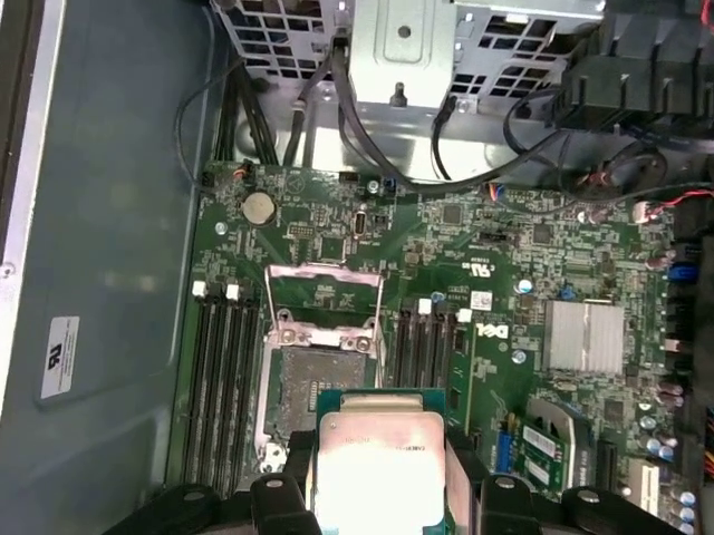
measured depth of the finned silver heatsink at column 584, row 331 ... 26.6 centimeters
the green motherboard at column 460, row 283 camera range ... 27.9 centimeters
breadth of the finned silver heatsink at column 584, row 331 ... 4.6 centimeters
